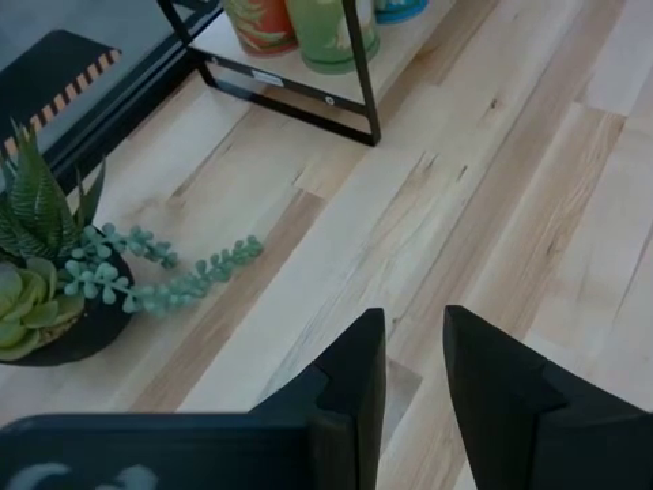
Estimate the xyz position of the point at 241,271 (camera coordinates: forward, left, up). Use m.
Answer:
(0.345, 0.064, -0.020)

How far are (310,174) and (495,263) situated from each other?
0.168 meters

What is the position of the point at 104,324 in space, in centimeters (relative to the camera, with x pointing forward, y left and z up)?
(30.8, 14.7, -5.3)

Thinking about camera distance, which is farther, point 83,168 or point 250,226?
point 83,168

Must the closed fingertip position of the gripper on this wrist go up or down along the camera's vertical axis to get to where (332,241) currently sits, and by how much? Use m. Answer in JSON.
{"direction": "up", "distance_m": 0.023}

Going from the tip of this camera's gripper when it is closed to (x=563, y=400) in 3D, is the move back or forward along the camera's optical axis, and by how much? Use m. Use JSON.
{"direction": "back", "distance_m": 0.050}

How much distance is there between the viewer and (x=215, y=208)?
14.98 inches

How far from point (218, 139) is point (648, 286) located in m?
0.367

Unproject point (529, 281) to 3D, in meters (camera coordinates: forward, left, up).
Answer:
(0.287, -0.139, -0.025)

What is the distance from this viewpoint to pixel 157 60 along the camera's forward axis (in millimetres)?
465

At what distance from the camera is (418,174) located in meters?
0.351

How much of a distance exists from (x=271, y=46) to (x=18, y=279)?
10.03 inches

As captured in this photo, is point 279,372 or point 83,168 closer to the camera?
point 279,372

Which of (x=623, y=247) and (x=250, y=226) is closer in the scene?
(x=623, y=247)

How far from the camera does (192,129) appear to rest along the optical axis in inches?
17.08

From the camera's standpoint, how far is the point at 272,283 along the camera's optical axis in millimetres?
333

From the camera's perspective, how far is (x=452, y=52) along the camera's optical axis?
0.409 metres

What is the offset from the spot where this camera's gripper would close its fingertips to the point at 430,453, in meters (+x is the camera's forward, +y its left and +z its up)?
(0.145, -0.040, -0.103)

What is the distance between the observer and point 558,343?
0.864ft

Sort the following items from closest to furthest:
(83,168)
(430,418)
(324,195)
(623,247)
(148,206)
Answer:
(430,418), (623,247), (324,195), (148,206), (83,168)

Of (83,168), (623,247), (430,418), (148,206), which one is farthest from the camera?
(83,168)

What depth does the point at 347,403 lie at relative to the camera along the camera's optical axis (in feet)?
0.198

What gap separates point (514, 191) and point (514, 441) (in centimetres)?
29.3

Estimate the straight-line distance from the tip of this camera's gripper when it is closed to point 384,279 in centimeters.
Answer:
20.7

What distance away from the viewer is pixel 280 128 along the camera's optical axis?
1.344 feet

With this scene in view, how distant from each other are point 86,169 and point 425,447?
1.251 feet

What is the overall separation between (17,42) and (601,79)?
2.396m
